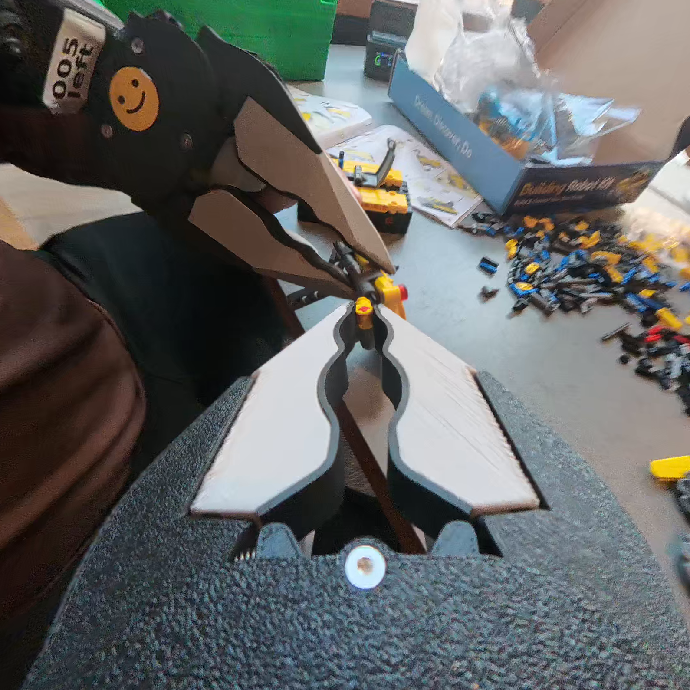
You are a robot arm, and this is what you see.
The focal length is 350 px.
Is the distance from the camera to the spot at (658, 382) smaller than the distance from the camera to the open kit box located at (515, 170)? Yes.
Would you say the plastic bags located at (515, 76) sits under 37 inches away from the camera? Yes.
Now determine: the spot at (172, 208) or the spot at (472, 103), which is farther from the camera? spot at (472, 103)
